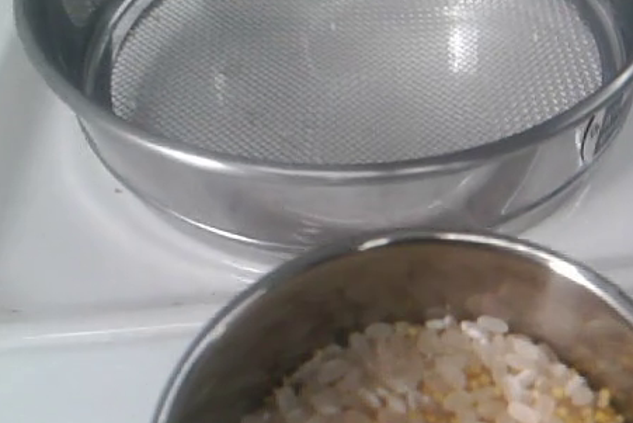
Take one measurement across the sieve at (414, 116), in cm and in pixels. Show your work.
Actual size ≈ 16.0 cm
Edges: (79, 116), (625, 116)
Size in pixels = 625 − 79 = 546 px
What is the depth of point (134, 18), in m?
0.274
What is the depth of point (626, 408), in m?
0.094
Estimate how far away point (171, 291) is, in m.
0.209
